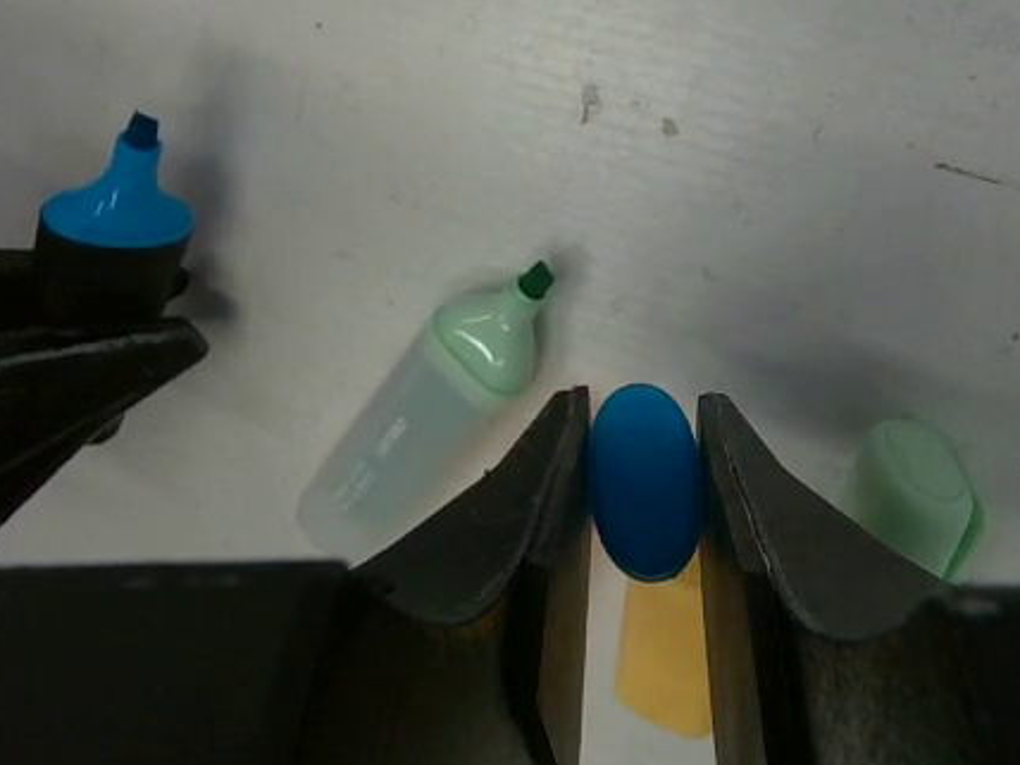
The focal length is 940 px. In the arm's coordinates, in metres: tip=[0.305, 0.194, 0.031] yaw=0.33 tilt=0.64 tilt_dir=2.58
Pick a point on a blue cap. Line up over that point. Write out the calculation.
Blue cap: at (644, 480)
Spot straight below the gripper: (695, 322)
Offset right in the image ≈ 0.013 m (as if seen from straight overhead; perspective puts the point's pixel left of the landing spot)
Offset up in the image ≈ 0.001 m
Image right, in the arm's axes = (cos(yaw), sin(yaw)) = (cos(0.33), sin(0.33)) = (0.946, 0.324)
Image up, in the arm's axes = (-sin(yaw), cos(yaw)) = (-0.324, 0.946)
Move = offset right * image right + offset up * image up = 0.013 * (0.946, 0.324) + 0.001 * (-0.324, 0.946) = (0.012, 0.005) m
Goal = tip + move = (0.305, 0.194) + (0.012, 0.005) = (0.317, 0.199) m
Distance to move = sqrt(0.012^2 + 0.005^2) = 0.013 m
Lined up to begin with (within 0.02 m)? 0.013 < 0.02, so yes
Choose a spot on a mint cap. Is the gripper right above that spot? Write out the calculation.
Mint cap: at (913, 499)
Spot straight below the gripper: (695, 322)
Offset right in the image ≈ 0.043 m
Offset up in the image ≈ -0.013 m
Image right, in the arm's axes = (cos(yaw), sin(yaw)) = (cos(0.33), sin(0.33)) = (0.946, 0.324)
Image up, in the arm's axes = (-sin(yaw), cos(yaw)) = (-0.324, 0.946)
Move = offset right * image right + offset up * image up = 0.043 * (0.946, 0.324) + (-0.013) * (-0.324, 0.946) = (0.045, 0.002) m
Goal = tip + move = (0.305, 0.194) + (0.045, 0.002) = (0.350, 0.196) m
Distance to move = sqrt(0.045^2 + 0.002^2) = 0.045 m
Lined up (within 0.02 m)? 0.045 >= 0.02, so no
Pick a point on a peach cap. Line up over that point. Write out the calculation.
Peach cap: at (661, 668)
Spot straight below the gripper: (695, 322)
Offset right in the image ≈ 0.002 m
Offset up in the image ≈ -0.066 m
Image right, in the arm's axes = (cos(yaw), sin(yaw)) = (cos(0.33), sin(0.33)) = (0.946, 0.324)
Image up, in the arm's axes = (-sin(yaw), cos(yaw)) = (-0.324, 0.946)
Move = offset right * image right + offset up * image up = 0.002 * (0.946, 0.324) + (-0.066) * (-0.324, 0.946) = (0.023, -0.062) m
Goal = tip + move = (0.305, 0.194) + (0.023, -0.062) = (0.328, 0.132) m
Distance to move = sqrt(0.023^2 + (-0.062)^2) = 0.066 m
Lined up to begin with (within 0.02 m)? 0.066 >= 0.02, so no
